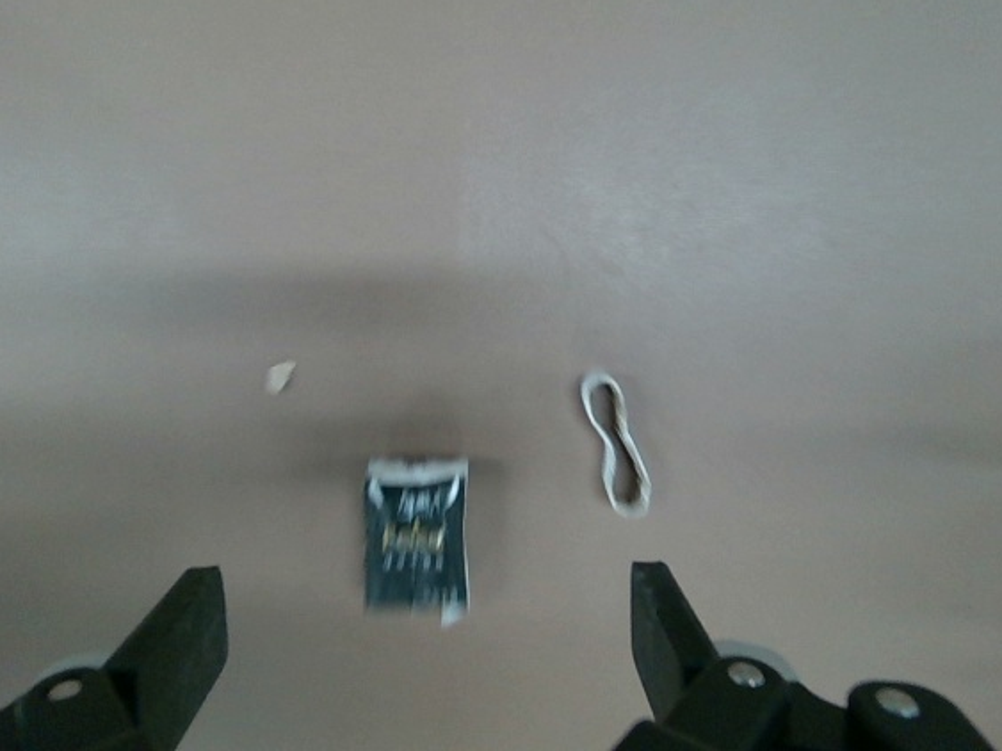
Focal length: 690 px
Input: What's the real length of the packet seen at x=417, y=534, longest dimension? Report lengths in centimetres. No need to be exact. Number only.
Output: 8
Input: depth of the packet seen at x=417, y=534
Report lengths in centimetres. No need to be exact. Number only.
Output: 35
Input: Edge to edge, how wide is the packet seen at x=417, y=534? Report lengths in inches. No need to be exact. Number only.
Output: 2
